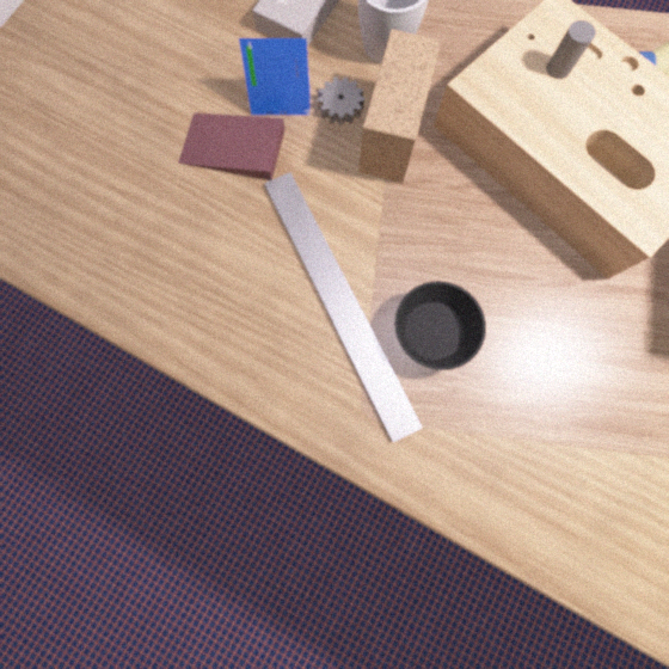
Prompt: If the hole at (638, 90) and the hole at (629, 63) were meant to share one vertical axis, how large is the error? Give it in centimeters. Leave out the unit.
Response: 2.7

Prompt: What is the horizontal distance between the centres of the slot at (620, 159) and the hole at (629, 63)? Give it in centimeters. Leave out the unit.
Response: 9.3

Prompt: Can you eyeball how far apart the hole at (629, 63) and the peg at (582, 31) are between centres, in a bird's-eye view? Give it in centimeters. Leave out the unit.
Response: 6.2

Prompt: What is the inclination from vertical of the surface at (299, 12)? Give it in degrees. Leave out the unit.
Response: 90

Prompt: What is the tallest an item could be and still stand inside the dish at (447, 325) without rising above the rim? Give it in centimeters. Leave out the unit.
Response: 2.2

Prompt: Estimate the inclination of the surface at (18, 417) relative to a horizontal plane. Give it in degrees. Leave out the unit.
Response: 0

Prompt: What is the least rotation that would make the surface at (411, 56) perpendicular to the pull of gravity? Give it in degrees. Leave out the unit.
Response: 0

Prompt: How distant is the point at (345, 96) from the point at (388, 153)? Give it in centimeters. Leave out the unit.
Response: 9.1

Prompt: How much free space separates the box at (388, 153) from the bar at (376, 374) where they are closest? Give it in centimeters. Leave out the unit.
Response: 5.8

